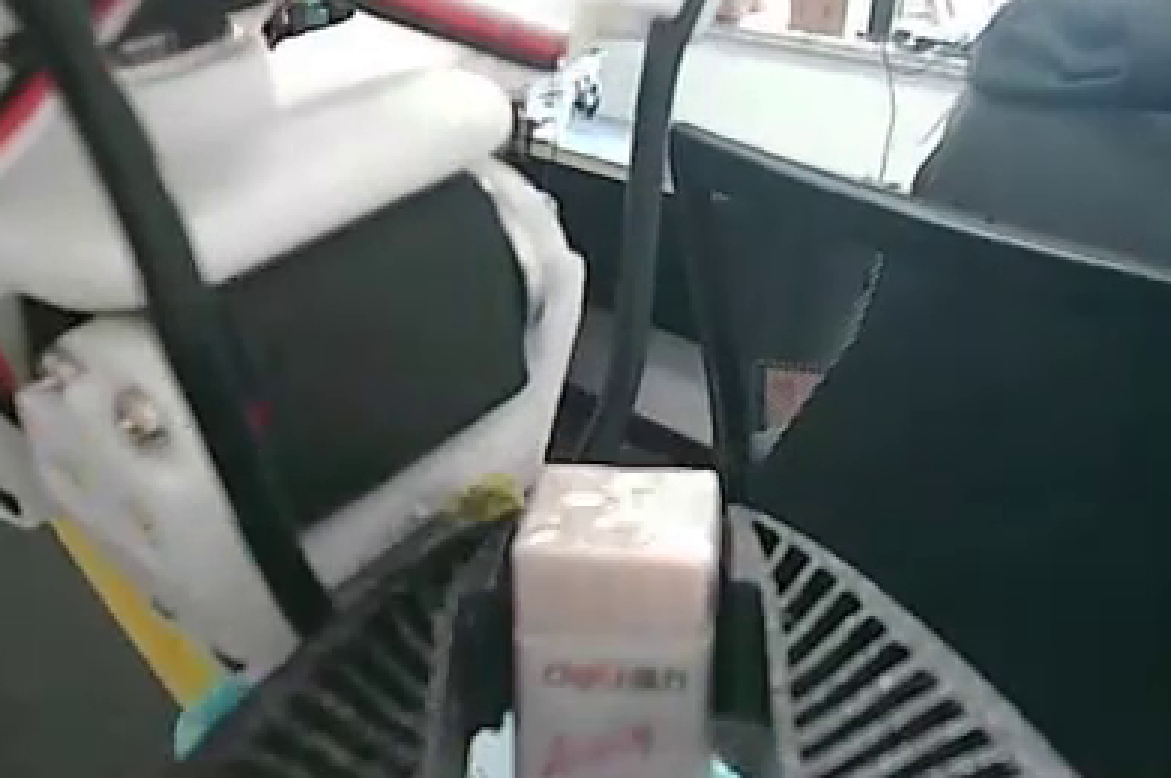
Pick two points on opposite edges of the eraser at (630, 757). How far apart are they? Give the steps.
Actual size ≈ 1.8 cm
Opposite edges: (516, 753), (708, 761)
Size in the image = √((708 - 516)² + (761 - 753)²) = 192 px
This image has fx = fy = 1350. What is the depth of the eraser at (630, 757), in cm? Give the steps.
Depth = focal length · actual size / size in the image = 1350 · 1.8 / 192 = 12.7 cm
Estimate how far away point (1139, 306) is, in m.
0.681
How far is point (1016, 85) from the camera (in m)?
0.908
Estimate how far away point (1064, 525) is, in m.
0.729
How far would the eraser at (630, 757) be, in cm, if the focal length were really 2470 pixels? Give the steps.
Depth = focal length · actual size / size in the image = 2470 · 1.8 / 192 = 23.2 cm
